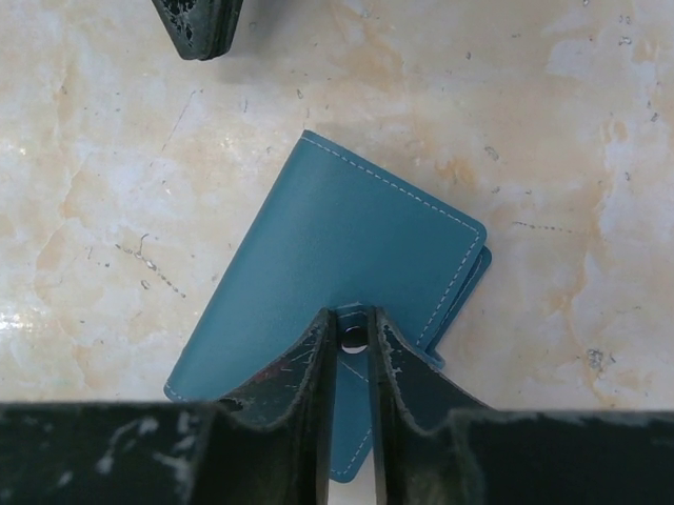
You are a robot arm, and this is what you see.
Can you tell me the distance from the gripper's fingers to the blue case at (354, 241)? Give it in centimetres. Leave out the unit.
2.5
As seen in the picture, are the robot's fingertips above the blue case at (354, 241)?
no
